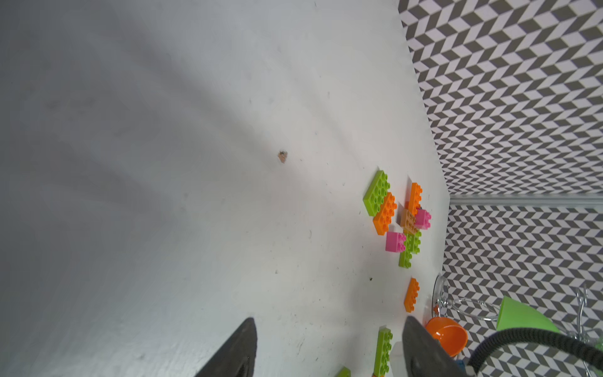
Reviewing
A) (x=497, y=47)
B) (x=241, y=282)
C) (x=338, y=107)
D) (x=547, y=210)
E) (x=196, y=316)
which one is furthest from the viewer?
(x=547, y=210)

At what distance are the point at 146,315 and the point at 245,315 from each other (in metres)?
0.064

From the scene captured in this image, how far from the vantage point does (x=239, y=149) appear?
0.155 metres

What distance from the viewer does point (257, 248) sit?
16.9cm

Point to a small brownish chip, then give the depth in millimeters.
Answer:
(282, 156), 187 millimeters

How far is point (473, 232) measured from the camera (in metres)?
0.834

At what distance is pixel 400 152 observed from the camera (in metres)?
0.416

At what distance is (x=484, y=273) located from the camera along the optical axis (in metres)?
0.772

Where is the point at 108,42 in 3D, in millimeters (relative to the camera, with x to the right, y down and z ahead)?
(-102, -72, 102)

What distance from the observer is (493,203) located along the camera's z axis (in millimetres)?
813

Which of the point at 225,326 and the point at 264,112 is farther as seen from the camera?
the point at 264,112

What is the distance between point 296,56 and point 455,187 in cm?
84.6

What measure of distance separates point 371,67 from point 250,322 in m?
0.341

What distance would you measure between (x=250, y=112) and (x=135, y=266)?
0.385 ft

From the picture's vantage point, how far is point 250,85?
16.1 cm

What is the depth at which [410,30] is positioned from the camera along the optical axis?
416mm

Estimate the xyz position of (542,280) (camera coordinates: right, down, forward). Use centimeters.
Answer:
(71.7, 23.1, 67.8)

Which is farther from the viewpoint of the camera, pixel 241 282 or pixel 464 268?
pixel 464 268
